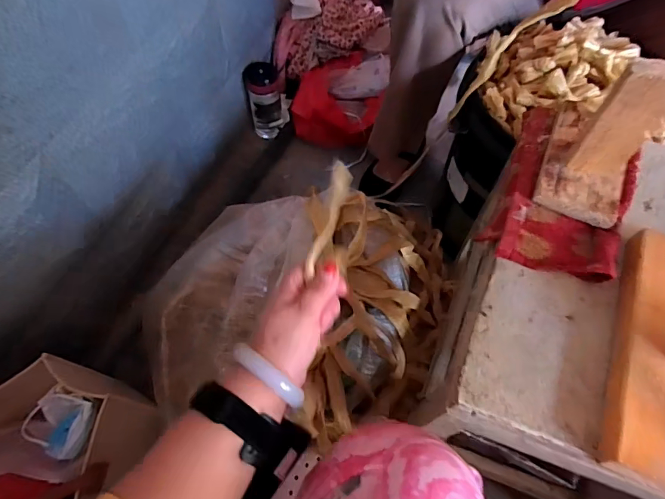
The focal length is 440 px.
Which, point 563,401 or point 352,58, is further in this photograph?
point 352,58

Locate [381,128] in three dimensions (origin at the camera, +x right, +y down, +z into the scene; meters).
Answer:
(0.089, -0.222, 0.812)

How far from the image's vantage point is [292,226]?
2.249 feet

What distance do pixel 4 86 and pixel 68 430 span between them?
417mm

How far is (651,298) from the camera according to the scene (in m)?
0.37

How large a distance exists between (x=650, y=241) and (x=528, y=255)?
10.5 cm

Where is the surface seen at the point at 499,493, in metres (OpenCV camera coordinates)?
(0.269, 0.393, 0.714)

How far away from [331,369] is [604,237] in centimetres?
40.1

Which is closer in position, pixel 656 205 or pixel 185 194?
pixel 656 205

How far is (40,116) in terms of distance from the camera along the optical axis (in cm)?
52.3

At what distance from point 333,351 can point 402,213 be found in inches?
15.57

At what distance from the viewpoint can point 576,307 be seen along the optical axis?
1.273 ft

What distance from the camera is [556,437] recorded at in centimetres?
33.3

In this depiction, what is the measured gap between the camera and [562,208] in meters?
0.42

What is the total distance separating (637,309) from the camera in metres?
0.36

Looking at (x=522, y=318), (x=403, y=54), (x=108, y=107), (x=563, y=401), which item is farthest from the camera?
(x=403, y=54)

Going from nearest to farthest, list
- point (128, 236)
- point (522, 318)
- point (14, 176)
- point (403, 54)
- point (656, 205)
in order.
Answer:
1. point (522, 318)
2. point (656, 205)
3. point (14, 176)
4. point (403, 54)
5. point (128, 236)

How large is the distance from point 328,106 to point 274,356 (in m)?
0.71

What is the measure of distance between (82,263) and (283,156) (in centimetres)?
49.3

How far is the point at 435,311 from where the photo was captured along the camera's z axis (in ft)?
2.70

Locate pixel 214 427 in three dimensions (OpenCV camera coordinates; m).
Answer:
(-0.084, 0.127, 0.316)

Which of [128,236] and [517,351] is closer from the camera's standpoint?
[517,351]

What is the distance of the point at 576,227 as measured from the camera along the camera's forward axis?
0.43m
